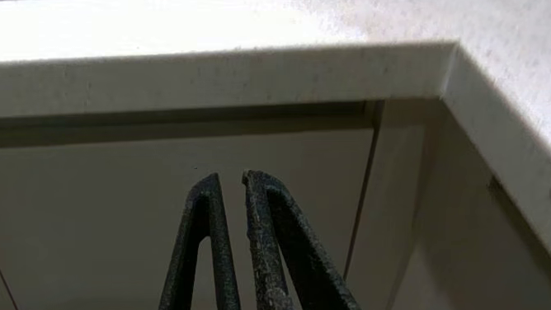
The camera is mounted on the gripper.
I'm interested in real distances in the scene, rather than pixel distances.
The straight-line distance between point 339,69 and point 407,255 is twenty-two centimetres.
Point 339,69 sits thirty-six centimetres from the camera.
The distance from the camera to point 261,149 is forty centimetres.
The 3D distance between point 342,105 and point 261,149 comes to seven centimetres.
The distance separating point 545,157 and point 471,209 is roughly eleven centimetres.
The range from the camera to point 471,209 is thirty-eight centimetres.
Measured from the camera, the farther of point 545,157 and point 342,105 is point 342,105.
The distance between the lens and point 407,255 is fifty centimetres.
